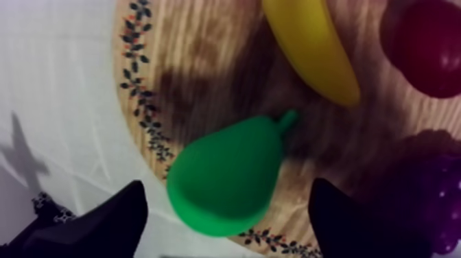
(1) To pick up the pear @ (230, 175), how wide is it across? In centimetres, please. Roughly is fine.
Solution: 6 centimetres
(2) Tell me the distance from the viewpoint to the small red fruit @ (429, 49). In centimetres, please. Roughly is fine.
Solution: 9 centimetres
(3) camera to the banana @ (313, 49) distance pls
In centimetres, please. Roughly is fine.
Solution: 12 centimetres
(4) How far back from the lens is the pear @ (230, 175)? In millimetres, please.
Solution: 139 millimetres
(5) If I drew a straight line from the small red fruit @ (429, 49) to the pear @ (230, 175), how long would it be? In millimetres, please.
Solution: 116 millimetres
